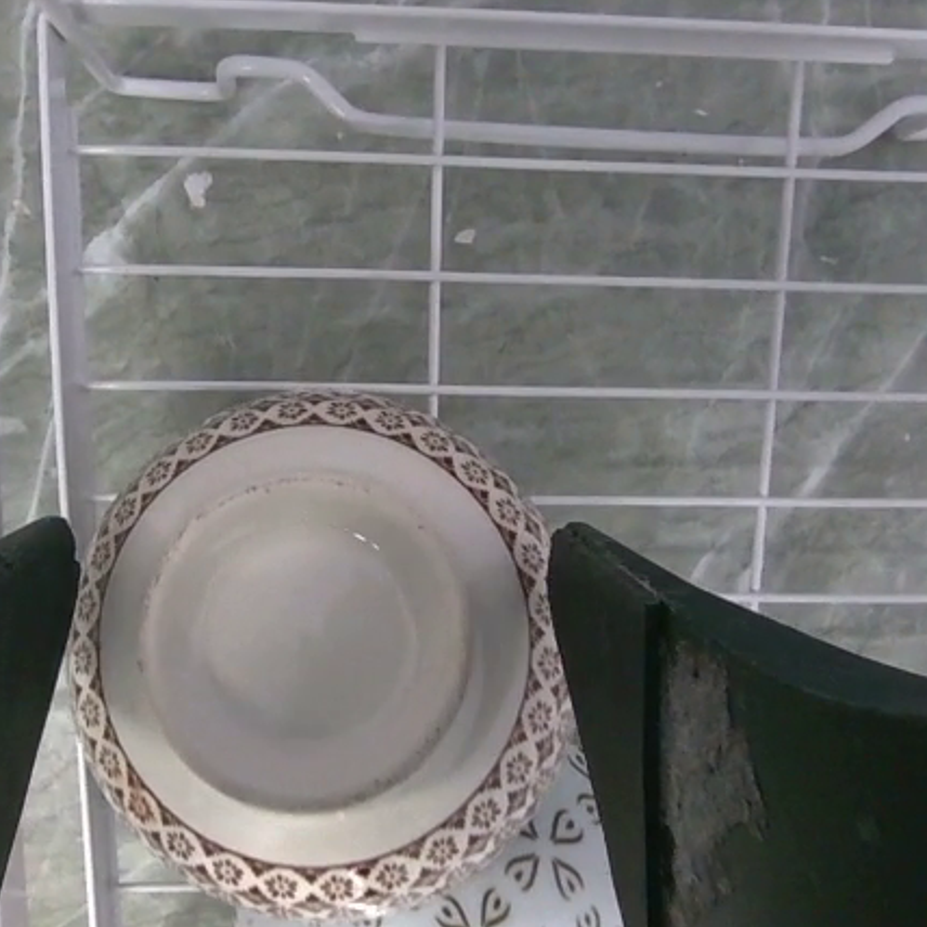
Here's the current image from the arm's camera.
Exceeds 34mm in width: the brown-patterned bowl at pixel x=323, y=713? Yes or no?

yes

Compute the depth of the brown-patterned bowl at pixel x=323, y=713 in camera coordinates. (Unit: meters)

0.135m from the camera.

